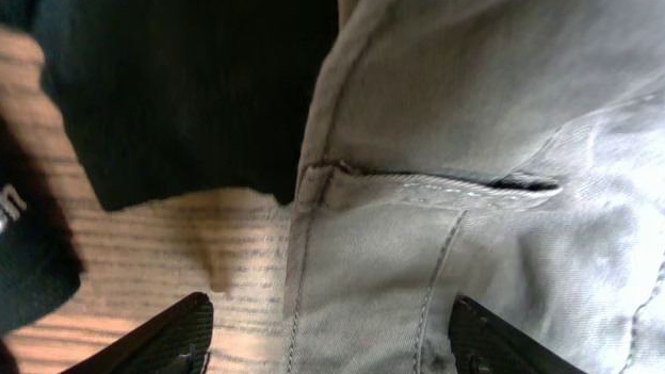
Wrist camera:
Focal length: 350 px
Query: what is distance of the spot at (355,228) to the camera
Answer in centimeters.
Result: 9.6 cm
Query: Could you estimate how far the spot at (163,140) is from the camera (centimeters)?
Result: 8.8 cm
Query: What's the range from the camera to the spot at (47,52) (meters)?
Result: 0.081 m
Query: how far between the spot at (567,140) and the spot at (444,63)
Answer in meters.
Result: 0.040 m
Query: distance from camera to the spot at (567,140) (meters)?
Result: 0.090 m
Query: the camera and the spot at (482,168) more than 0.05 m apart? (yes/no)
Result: yes
